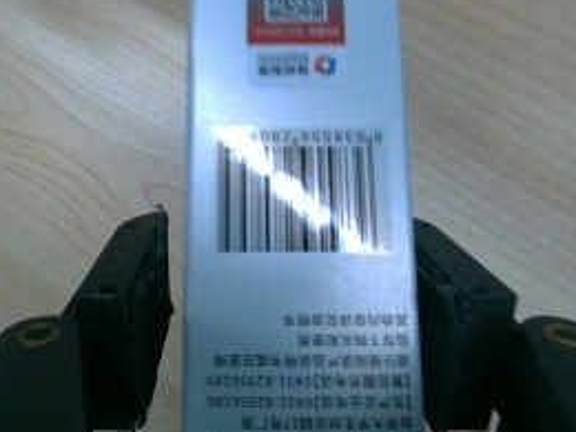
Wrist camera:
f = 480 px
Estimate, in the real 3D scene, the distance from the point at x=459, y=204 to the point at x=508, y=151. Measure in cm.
~2.5 cm.
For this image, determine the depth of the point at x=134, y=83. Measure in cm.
~16.6 cm.
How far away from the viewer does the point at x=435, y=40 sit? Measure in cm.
~17.7 cm.
